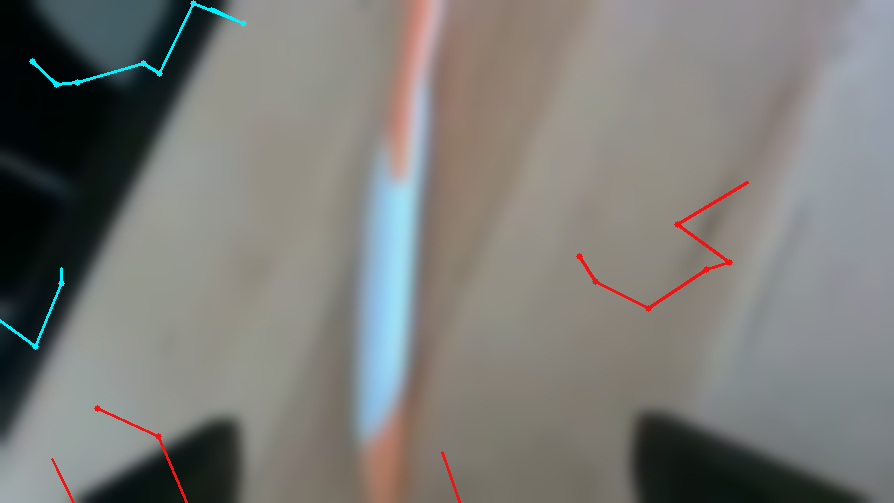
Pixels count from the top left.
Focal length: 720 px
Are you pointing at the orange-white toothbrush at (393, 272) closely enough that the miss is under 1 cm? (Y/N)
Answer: N
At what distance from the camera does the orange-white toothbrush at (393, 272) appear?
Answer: 13.2 cm
